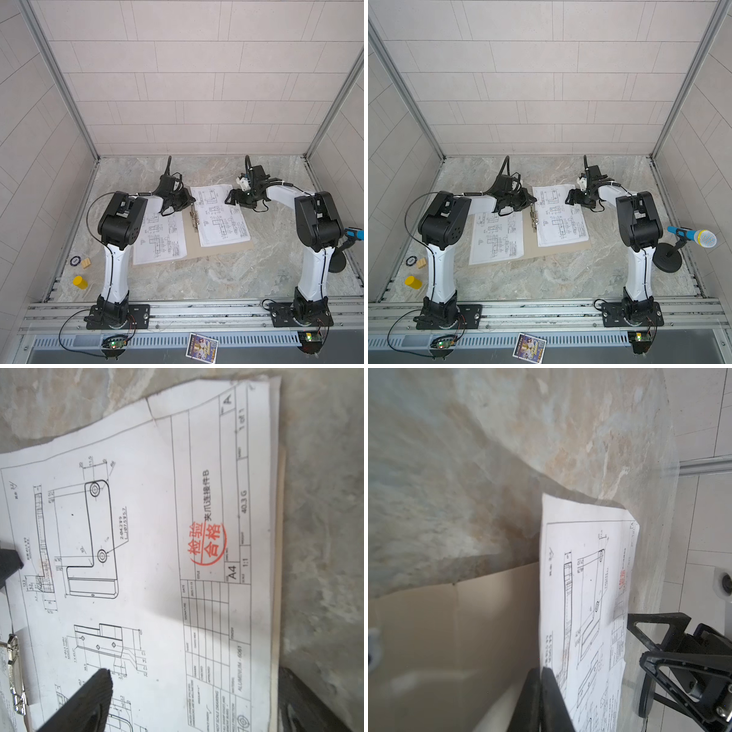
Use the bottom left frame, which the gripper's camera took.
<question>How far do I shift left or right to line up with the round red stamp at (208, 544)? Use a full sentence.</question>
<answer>For the fingers to line up with the round red stamp at (208, 544), the hand should shift 1.0 centimeters to the right.</answer>
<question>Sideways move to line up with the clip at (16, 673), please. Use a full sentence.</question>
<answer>The lateral move that lines the hand up with the clip at (16, 673) is 19.4 centimeters to the left.</answer>
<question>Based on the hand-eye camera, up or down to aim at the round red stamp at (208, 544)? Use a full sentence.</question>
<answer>In the wrist camera frame, the gripper points at the round red stamp at (208, 544) by going up.</answer>
